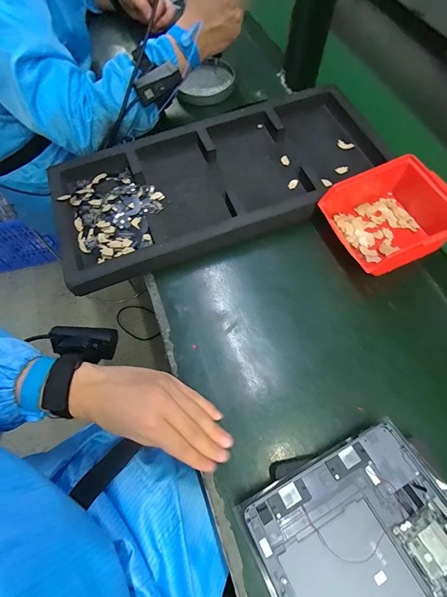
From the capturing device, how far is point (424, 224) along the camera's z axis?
1.362 ft

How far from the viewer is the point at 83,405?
310mm

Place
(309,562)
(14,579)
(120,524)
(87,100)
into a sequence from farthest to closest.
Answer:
(87,100) > (120,524) > (309,562) > (14,579)

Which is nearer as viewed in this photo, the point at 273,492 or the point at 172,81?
the point at 273,492

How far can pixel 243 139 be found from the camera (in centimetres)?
49.8

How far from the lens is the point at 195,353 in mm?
371

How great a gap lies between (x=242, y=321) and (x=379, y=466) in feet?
0.672

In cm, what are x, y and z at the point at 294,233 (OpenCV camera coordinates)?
(9.9, -9.1, 42.5)

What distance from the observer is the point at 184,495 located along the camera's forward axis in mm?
378

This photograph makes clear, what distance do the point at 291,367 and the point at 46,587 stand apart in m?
0.280

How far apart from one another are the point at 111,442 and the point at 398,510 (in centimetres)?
36.1

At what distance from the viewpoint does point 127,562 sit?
322 millimetres

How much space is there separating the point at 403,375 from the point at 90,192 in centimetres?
50.4

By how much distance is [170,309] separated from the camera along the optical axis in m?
0.397

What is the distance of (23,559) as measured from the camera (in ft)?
0.669

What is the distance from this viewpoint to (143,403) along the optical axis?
0.290 metres

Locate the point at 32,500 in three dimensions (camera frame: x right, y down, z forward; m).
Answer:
(-0.156, 0.164, 0.248)

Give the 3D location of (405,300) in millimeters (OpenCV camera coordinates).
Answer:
(235, 2, 392)

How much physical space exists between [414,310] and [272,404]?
0.221 m

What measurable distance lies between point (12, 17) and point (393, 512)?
0.706 metres

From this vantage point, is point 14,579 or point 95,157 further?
point 95,157

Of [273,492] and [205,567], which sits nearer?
[273,492]

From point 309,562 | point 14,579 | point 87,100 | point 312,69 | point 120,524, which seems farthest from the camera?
point 312,69
